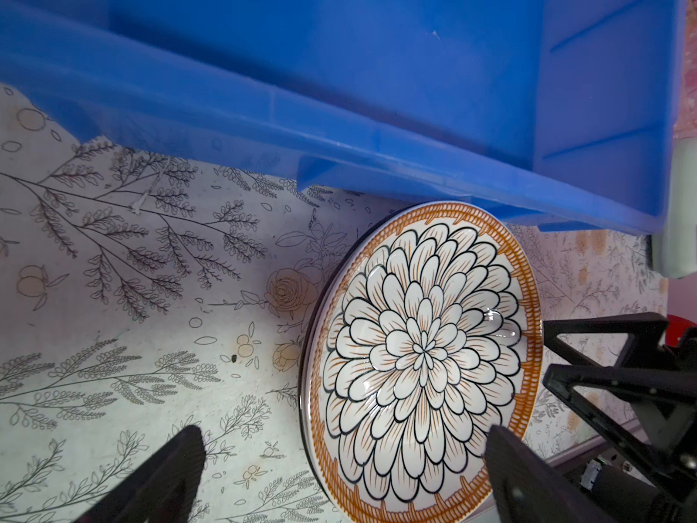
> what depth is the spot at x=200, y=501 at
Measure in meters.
0.164 m
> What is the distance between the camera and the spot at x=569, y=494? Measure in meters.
0.063 m
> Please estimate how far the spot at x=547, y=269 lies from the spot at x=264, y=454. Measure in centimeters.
32.5 cm
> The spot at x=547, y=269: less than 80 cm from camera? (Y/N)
Y
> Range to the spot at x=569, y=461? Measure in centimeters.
34.6 cm
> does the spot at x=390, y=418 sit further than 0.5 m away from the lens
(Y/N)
N
